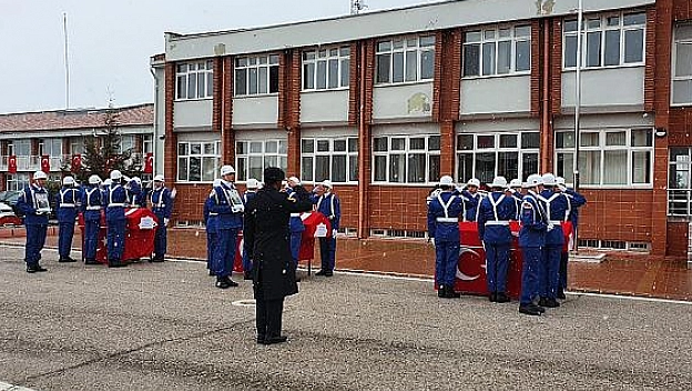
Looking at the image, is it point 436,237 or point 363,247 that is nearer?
point 436,237

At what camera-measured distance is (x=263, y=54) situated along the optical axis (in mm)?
28328

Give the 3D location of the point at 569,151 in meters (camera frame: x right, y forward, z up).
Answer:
(6.44, 22.26, 1.26)

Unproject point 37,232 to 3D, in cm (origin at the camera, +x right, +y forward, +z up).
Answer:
(-625, 1566, -75)

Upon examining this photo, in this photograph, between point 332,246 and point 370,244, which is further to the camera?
point 370,244

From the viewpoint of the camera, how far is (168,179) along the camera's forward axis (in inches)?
1212

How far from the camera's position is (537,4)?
22.1m

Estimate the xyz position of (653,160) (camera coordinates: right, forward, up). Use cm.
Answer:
(824, 2068, 93)

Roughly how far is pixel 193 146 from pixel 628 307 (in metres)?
22.0

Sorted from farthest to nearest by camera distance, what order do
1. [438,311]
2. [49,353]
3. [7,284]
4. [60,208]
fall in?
1. [60,208]
2. [7,284]
3. [438,311]
4. [49,353]

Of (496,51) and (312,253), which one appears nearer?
(312,253)

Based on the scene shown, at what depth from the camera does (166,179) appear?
3082 cm

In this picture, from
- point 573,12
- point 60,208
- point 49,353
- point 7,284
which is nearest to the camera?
point 49,353

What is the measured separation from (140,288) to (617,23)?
49.5 feet

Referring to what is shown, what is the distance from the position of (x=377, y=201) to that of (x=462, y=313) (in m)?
15.0

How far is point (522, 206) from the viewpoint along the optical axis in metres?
10.9

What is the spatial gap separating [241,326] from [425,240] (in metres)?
14.9

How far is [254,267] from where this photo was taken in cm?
873

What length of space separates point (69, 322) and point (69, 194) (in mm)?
7744

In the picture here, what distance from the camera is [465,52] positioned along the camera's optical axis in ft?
78.0

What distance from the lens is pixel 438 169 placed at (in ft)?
80.1

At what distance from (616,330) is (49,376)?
658cm

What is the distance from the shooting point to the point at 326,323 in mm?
9856
